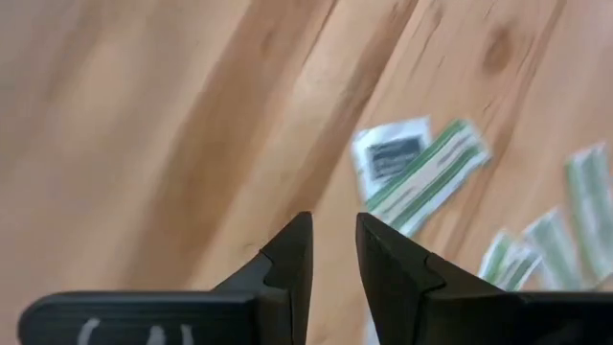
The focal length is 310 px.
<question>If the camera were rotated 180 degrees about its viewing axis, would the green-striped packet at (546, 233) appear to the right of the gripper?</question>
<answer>no</answer>
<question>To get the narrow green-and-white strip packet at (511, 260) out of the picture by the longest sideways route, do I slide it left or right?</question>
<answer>left</answer>
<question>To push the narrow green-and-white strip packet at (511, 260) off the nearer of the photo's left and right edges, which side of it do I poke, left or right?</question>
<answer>left</answer>
